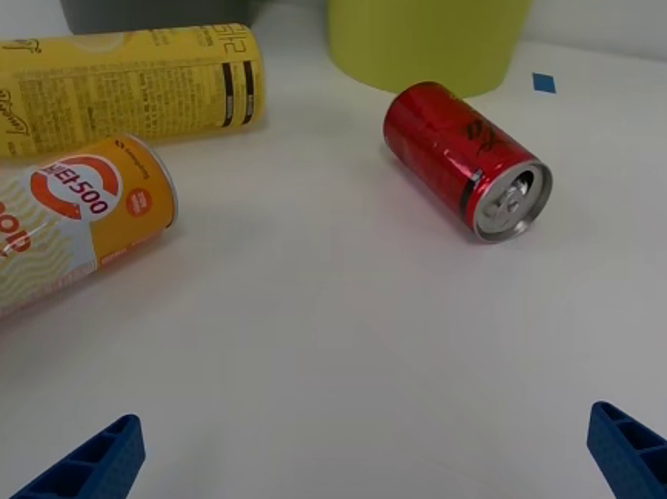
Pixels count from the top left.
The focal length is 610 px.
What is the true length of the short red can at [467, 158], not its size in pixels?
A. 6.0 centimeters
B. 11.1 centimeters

B

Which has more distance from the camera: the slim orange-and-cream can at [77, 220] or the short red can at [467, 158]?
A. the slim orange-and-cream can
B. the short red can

B

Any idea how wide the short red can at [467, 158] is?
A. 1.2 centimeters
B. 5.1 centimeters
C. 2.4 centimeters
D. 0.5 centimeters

B

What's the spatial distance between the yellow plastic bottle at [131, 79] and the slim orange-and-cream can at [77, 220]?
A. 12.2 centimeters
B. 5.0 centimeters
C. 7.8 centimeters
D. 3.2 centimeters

A

